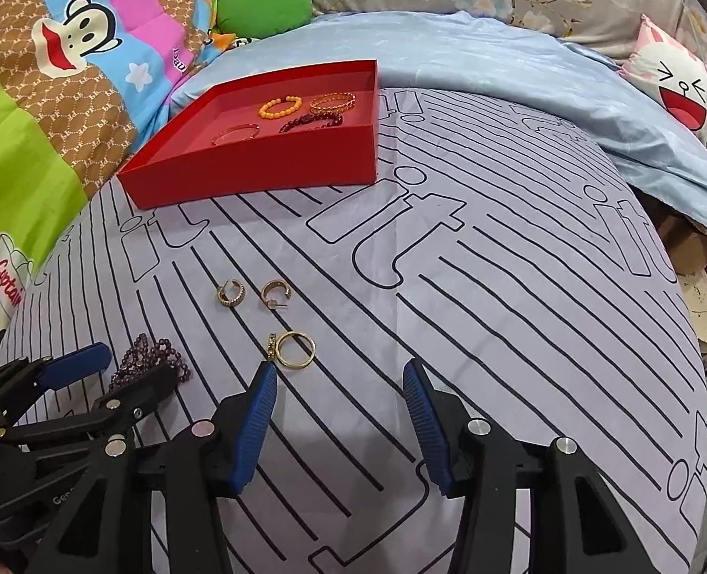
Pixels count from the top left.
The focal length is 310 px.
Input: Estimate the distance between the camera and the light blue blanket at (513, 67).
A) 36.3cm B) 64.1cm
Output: A
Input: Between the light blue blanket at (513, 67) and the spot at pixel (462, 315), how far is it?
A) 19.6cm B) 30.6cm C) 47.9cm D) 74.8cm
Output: C
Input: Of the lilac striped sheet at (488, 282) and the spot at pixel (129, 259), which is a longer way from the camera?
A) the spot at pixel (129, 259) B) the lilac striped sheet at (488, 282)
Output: A
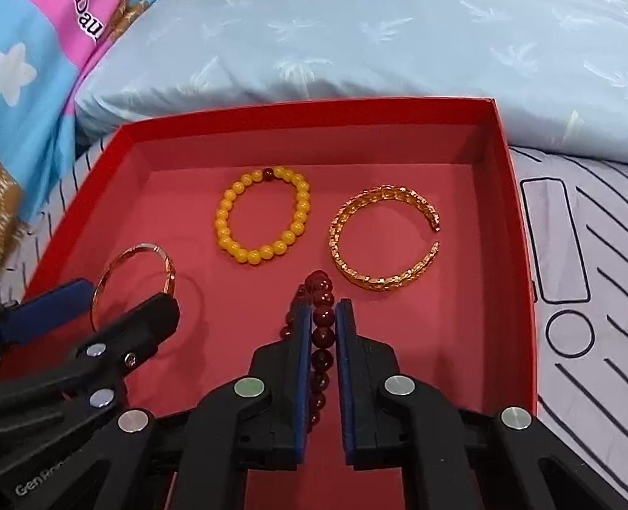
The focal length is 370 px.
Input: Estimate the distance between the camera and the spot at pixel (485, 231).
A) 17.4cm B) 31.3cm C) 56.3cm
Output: A
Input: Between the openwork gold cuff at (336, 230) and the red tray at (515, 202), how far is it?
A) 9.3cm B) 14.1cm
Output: A
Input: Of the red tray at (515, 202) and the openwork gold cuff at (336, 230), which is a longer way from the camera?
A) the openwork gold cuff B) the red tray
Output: A
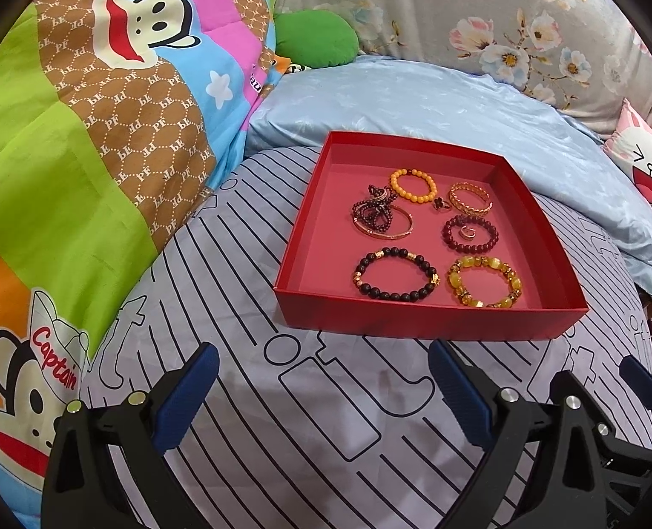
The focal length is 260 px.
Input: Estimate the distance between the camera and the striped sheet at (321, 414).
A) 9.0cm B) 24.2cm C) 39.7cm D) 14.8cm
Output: D
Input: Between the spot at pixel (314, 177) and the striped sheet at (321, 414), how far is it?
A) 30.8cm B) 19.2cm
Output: B
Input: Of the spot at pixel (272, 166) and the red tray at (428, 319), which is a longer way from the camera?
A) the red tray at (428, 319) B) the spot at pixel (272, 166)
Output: B
